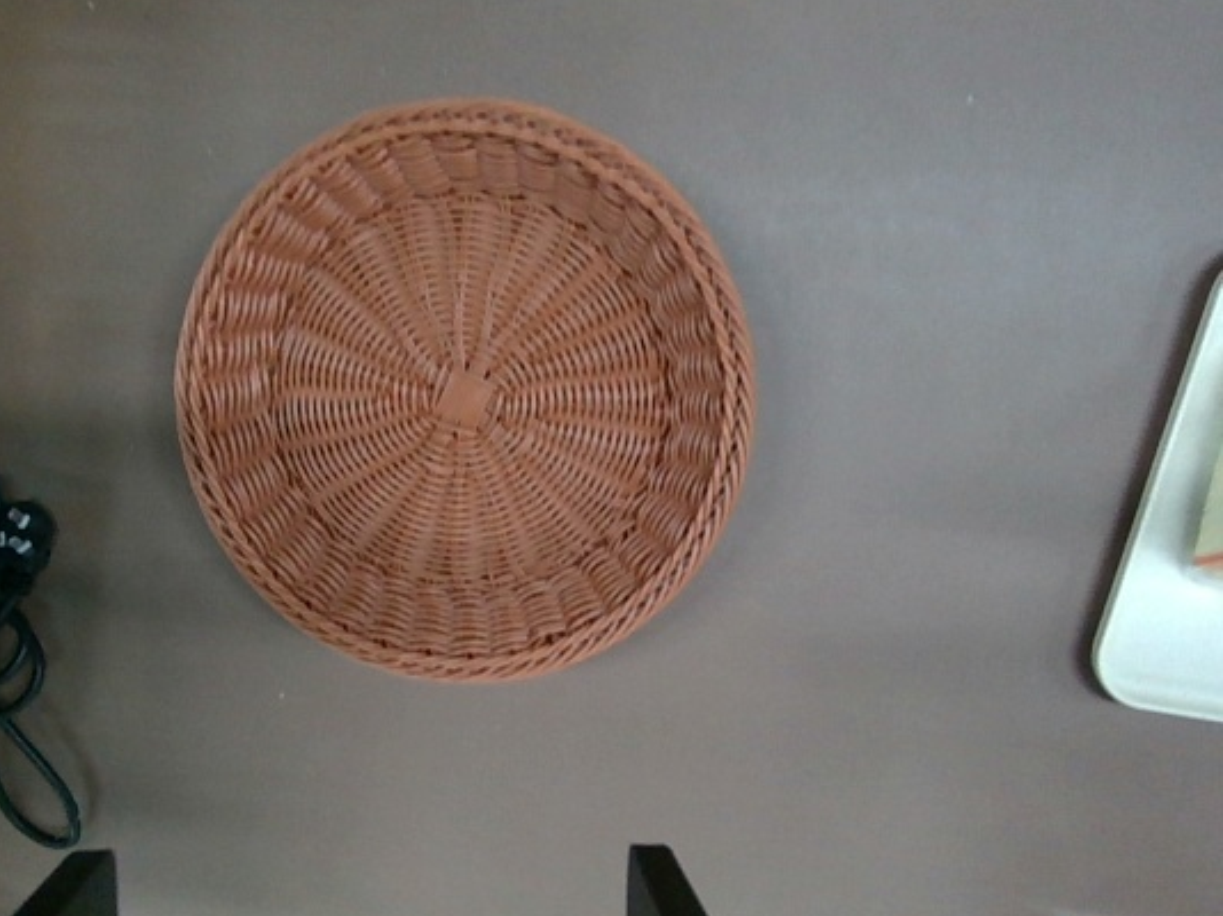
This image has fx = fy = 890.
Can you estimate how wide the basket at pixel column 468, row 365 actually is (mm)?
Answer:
Best guess: 292 mm.
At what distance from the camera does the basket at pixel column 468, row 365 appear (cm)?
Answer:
The camera is 49.1 cm from the basket at pixel column 468, row 365.
